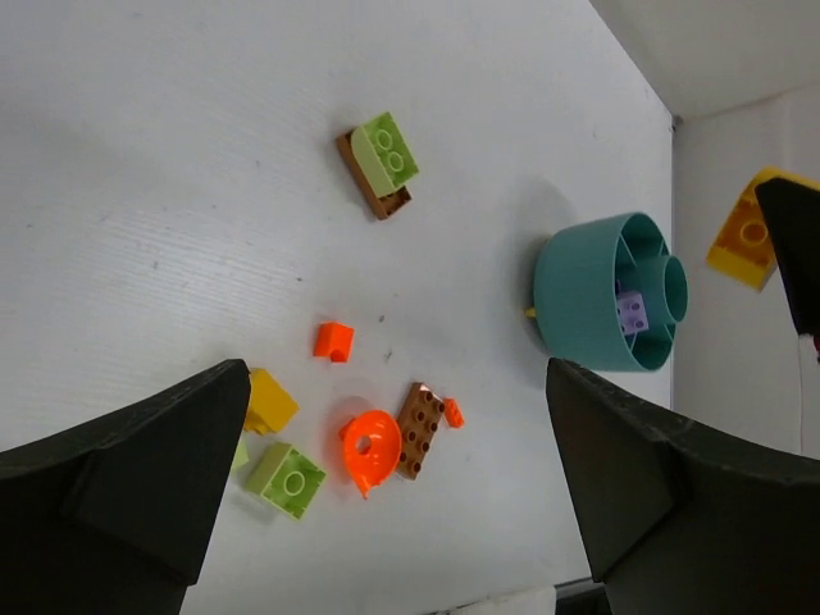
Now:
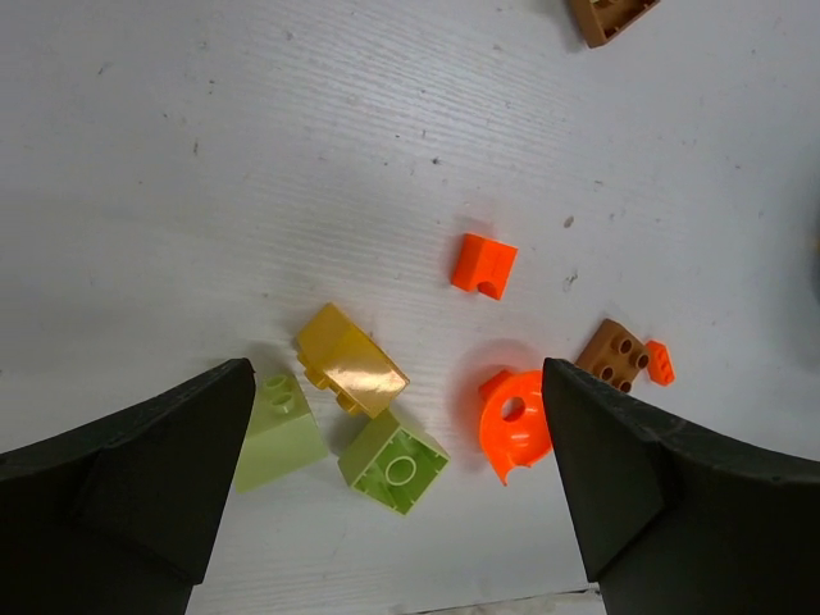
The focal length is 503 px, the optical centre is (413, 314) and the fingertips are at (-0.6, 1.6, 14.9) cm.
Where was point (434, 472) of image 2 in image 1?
[317, 483]
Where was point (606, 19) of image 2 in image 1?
[386, 206]
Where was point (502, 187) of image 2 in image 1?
[340, 297]
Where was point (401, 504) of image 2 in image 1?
[296, 510]
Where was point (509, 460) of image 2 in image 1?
[365, 482]
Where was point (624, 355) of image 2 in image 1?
[429, 403]
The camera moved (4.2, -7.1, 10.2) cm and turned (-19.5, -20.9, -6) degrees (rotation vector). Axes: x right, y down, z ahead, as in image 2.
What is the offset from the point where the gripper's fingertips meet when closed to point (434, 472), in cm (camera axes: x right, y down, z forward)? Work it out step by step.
In image 1: (317, 483)
Lens distortion: small
With the camera's turn undone = (317, 483) rotated by (19.5, 20.9, 6) degrees = (497, 303)
Shift in y = 303 - 472 = -169 px
Pixels from centre = 303 - 314 = -11 px
Depth = (focal length · move down - pixels from centre · move ahead) / shift = (503 · (-7.1) - (-11) · 10.2) / (-169) = (-3571.3 - (-112.2)) / (-169) = -3459.1 / (-169) = 20.5 cm
Right of the camera = (x - centre x) · depth / focal length = (434 - 413) · 20.5 / 503 = 0.9 cm
Down from the camera = (y - centre y) · depth / focal length = (472 - 314) · 20.5 / 503 = 6.4 cm
Offset = (right, down, depth) - fingertips = (0.9, 6.4, 20.5) - (-0.6, 1.6, 14.9) = (1.5, 4.8, 5.6) cm
Between the fingers? no
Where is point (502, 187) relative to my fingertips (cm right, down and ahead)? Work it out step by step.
In image 1: (340, 297)
Lens distortion: small
With the camera's turn undone = (340, 297) rotated by (19.5, 20.9, 6) degrees = (541, 115)
Shift in y = 115 - 187 = -72 px
Pixels from centre = 115 - 314 = -199 px
Depth = (focal length · move down - pixels from centre · move ahead) / shift = (503 · (-7.1) - (-199) · 10.2) / (-72) = (-3571.3 - (-2029.8)) / (-72) = -1541.5 / (-72) = 21.4 cm
Right of the camera = (x - centre x) · depth / focal length = (502 - 413) · 21.4 / 503 = 3.8 cm
Down from the camera = (y - centre y) · depth / focal length = (187 - 314) · 21.4 / 503 = -5.4 cm
Offset = (right, down, depth) - fingertips = (3.8, -5.4, 21.4) - (-0.6, 1.6, 14.9) = (4.4, -7.0, 6.5) cm
Between the fingers? no
